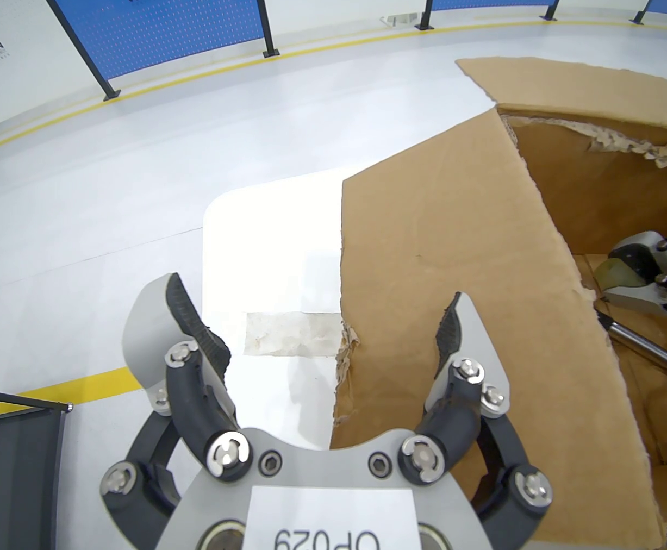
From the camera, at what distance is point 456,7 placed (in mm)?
2288

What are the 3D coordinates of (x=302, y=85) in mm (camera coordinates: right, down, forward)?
(-221, -1360, 1853)

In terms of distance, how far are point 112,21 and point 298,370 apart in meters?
2.93

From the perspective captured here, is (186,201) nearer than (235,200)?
No

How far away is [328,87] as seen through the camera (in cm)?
182.1

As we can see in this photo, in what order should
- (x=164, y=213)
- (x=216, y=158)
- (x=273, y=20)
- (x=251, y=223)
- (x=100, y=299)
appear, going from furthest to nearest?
(x=273, y=20), (x=216, y=158), (x=164, y=213), (x=100, y=299), (x=251, y=223)

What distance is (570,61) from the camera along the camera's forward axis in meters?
2.02

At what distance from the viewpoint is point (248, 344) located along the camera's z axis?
264mm

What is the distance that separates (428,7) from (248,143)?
2.25 meters

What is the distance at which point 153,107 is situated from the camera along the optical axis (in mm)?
1821

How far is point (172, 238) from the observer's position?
1.18m

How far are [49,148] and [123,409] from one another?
2089mm

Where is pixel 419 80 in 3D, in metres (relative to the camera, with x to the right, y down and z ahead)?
(0.609, -1.372, 1.832)

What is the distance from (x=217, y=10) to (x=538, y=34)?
2884 mm

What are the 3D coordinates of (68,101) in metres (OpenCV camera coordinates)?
(-2.261, -1.490, 1.962)

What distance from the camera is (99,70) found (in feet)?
6.20

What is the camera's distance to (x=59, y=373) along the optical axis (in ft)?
2.92

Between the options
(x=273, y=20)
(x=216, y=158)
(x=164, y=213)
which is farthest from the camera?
(x=273, y=20)

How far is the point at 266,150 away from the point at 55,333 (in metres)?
1.34

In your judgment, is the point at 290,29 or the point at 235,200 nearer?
the point at 235,200

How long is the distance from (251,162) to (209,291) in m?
1.34

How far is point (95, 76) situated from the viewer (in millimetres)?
1899

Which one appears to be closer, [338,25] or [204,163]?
[204,163]
